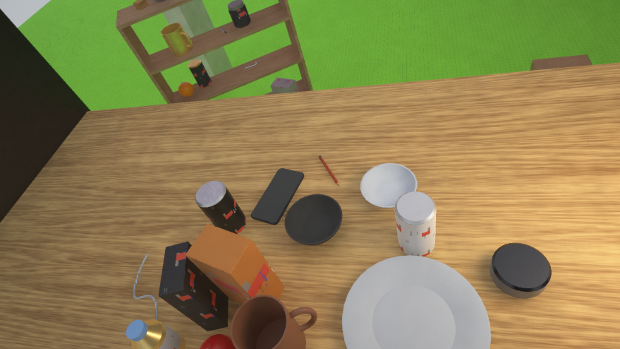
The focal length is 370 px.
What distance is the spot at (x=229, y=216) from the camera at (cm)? About 76 centimetres
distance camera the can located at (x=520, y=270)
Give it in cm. About 59 centimetres
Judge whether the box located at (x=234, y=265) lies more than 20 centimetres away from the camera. Yep
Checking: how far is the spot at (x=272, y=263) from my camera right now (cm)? About 74 centimetres
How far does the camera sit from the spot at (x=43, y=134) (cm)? About 115 centimetres
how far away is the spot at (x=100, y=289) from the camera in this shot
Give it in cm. About 80 centimetres
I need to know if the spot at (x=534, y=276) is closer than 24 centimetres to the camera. Nope
